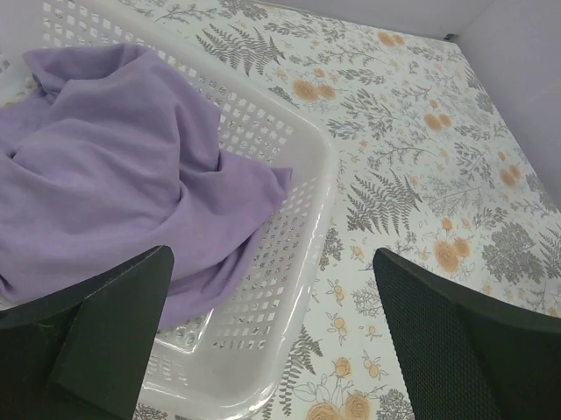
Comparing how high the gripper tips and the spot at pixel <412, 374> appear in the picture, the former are higher.
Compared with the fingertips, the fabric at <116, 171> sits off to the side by 11.6 centimetres to the left.
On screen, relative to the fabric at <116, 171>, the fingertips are lower.
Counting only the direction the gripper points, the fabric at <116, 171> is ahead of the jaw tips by 10.4 centimetres.
